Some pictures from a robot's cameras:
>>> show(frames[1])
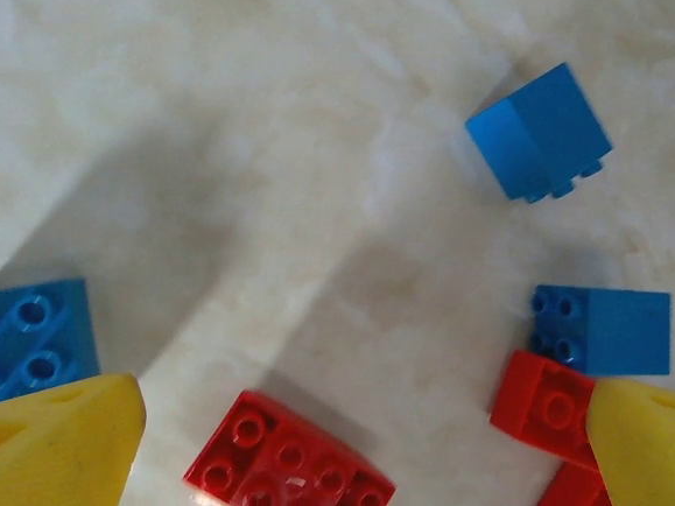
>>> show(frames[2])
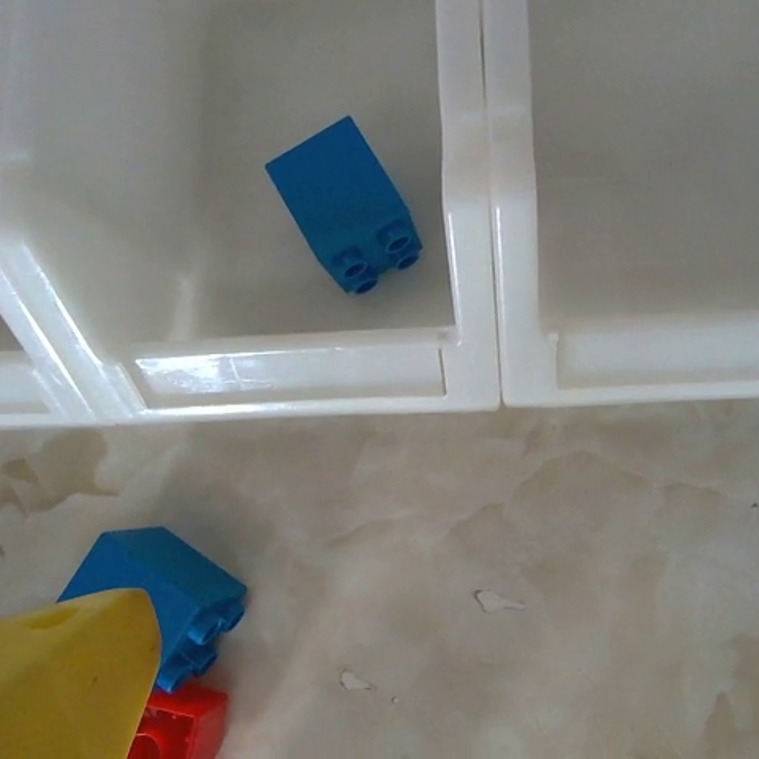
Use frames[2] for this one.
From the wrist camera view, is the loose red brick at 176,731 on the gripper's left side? yes
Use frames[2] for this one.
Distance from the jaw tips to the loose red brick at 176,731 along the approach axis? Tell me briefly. Roughly 5.1 cm ahead of the tips.
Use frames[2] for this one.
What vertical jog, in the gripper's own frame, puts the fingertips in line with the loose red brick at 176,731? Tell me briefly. Should be 9.9 cm down.
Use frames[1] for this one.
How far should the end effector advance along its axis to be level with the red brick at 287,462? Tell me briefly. About 3.0 cm.
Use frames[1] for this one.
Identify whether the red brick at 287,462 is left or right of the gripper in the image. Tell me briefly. Left.
